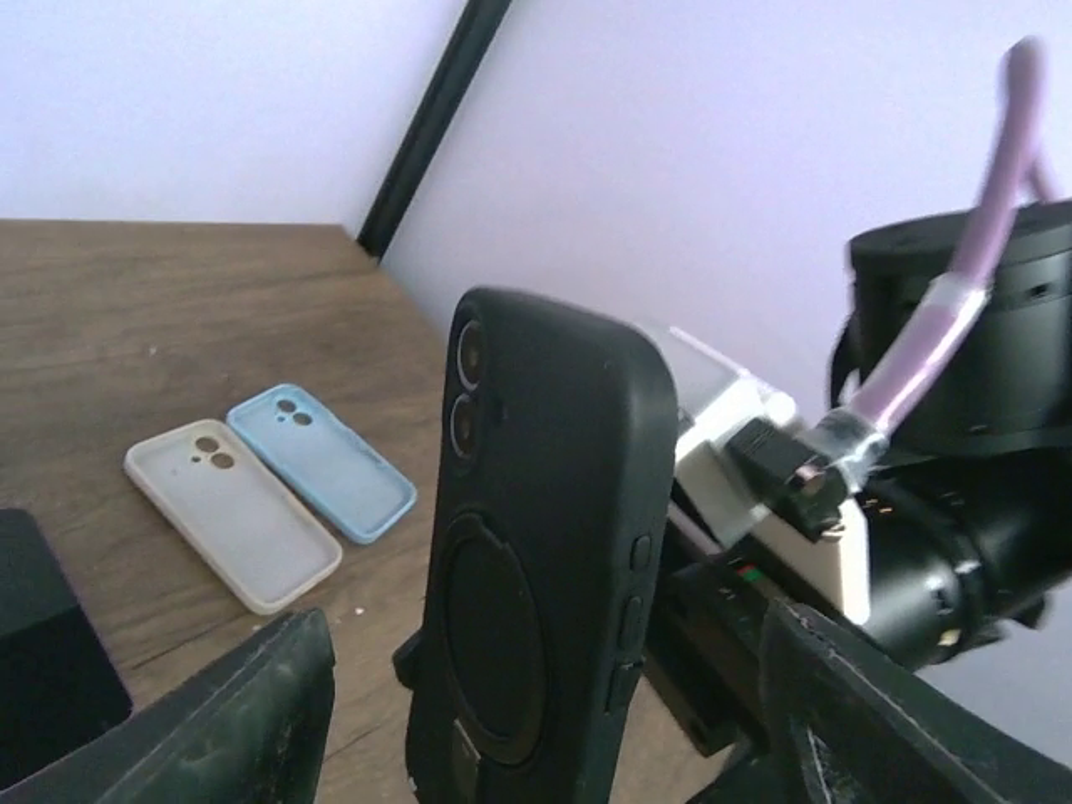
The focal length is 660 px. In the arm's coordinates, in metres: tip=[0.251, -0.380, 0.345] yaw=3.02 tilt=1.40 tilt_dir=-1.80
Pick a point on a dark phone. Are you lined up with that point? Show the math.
Dark phone: pixel (560, 401)
Going straight down, the gripper lands: below the image
Error right in the image ≈ -0.006 m
Error up in the image ≈ 0.040 m
Image right, in the arm's axes = (cos(yaw), sin(yaw)) = (cos(3.02), sin(3.02)) = (-0.993, 0.121)
Image up, in the arm's axes = (-sin(yaw), cos(yaw)) = (-0.121, -0.993)
Move = error right * image right + error up * image up = -0.006 * (-0.993, 0.121) + 0.040 * (-0.121, -0.993) = (0.001, -0.040) m
Goal = tip + move = (0.251, -0.380) + (0.001, -0.040) = (0.252, -0.420) m
Distance to move = sqrt(0.001^2 + (-0.040)^2) = 0.040 m
Lined up (within 0.02 m)? 0.040 >= 0.02, so no
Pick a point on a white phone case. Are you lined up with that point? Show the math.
White phone case: pixel (206, 481)
Going straight down, the gripper lands: below the image
Error right in the image ≈ -0.082 m
Error up in the image ≈ 0.285 m
Image right, in the arm's axes = (cos(yaw), sin(yaw)) = (cos(3.02), sin(3.02)) = (-0.993, 0.121)
Image up, in the arm's axes = (-sin(yaw), cos(yaw)) = (-0.121, -0.993)
Move = error right * image right + error up * image up = -0.082 * (-0.993, 0.121) + 0.285 * (-0.121, -0.993) = (0.047, -0.293) m
Goal = tip + move = (0.251, -0.380) + (0.047, -0.293) = (0.298, -0.673) m
Distance to move = sqrt(0.047^2 + (-0.293)^2) = 0.297 m
Lined up (within 0.02 m)? 0.297 >= 0.02, so no
